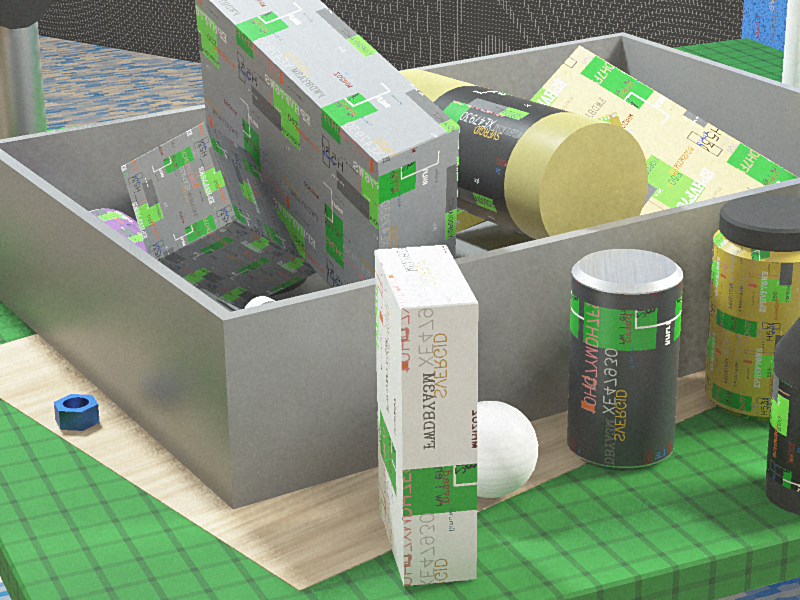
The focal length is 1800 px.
Say the depth of the bottle at (537, 161).
A. 0.40 m
B. 1.15 m
C. 0.57 m
D. 0.81 m
B
Quick one: depth of the ball at (503, 449)?
A. 1.03 m
B. 0.47 m
A
Need depth of the nut at (76, 412) from the camera.
A. 1.14 m
B. 0.73 m
A
Give an estimate of the distance between the bottle at (537, 161) and the nut at (76, 412).
A. 0.51 m
B. 0.33 m
B
When you look at this picture and think about how far things are from the camera, which would you say is nearer, point (117, 202) or the box at (213, 217)?
A. the box at (213, 217)
B. point (117, 202)
A
How far off is point (217, 172) from whoever took this picture?
A. 5.36 m
B. 1.17 m
C. 3.22 m
D. 1.94 m
B
Camera-to-point (487, 223) range?
A. 0.68 m
B. 1.49 m
C. 3.27 m
B
Find the distance between point (515, 87) and the camera.
A. 1.55 m
B. 3.15 m
A
